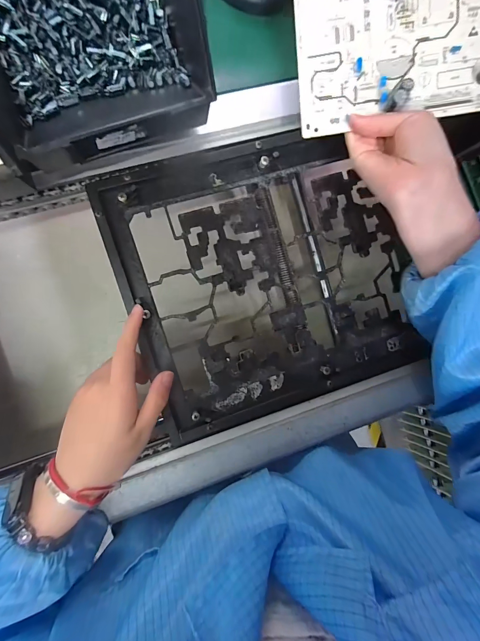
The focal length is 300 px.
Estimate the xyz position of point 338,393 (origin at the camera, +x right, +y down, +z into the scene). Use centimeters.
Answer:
(10.4, 7.8, 31.7)

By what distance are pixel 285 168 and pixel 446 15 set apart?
0.163 metres

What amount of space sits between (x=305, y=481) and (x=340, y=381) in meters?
0.105

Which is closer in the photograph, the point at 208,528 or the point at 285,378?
the point at 208,528

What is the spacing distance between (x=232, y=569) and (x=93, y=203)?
0.996 feet

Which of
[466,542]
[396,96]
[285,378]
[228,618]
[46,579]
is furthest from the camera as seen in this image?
[285,378]

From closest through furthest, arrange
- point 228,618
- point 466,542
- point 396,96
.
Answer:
point 228,618
point 466,542
point 396,96

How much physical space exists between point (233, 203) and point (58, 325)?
0.841 feet

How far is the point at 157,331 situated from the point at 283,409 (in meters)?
0.151

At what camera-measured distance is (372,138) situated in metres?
0.259

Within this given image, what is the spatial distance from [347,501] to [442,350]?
150 mm

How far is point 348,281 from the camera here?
42.8 cm

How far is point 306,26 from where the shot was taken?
0.823 feet

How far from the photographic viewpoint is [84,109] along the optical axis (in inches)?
9.57

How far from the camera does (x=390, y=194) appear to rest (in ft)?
0.767

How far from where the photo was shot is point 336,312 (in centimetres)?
32.2

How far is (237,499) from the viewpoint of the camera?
26.8 centimetres

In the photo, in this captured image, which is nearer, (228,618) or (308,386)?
(228,618)

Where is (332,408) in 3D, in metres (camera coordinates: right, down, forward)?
(0.097, 0.092, 0.312)

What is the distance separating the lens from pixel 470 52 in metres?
0.243

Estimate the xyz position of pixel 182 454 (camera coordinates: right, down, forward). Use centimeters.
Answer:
(-5.6, 13.1, 29.2)

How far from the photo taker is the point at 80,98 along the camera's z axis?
0.244 meters

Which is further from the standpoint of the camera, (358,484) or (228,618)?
(358,484)
